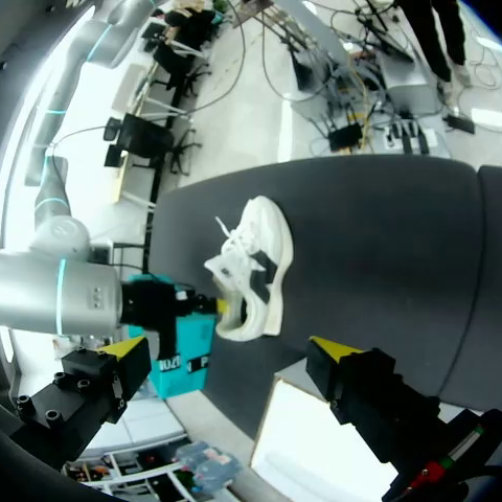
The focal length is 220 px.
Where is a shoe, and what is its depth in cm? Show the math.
Pixel: (255, 256)
Endpoints: (235, 340), (259, 197)
Size in pixels = √((259 - 235)² + (340 - 197)²) = 145 px
Physical size ≈ 27.9 cm
Distance from the camera = focal length × physical size / size in pixels = 220 × 27.9 / 145 = 42.3 cm
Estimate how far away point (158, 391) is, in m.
0.573
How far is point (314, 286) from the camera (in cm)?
37.6
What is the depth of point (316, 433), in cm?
23.3
